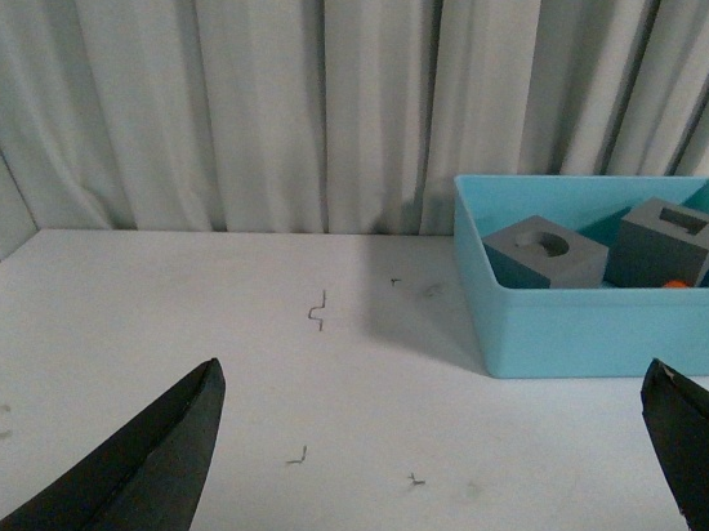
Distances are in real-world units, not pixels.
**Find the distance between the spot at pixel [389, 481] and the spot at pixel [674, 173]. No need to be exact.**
roughly 21 in

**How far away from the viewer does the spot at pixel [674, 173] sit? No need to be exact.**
roughly 25 in

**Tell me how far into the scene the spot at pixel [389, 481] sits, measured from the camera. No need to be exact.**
roughly 15 in

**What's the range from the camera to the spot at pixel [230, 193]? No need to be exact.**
roughly 25 in

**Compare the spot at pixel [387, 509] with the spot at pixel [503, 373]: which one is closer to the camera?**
the spot at pixel [387, 509]

